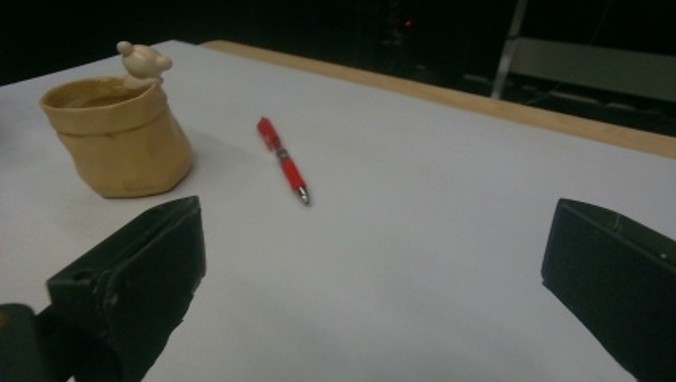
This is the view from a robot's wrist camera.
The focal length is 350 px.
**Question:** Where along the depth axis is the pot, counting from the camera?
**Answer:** 24.1 cm.

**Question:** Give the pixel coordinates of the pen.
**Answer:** [284, 159]

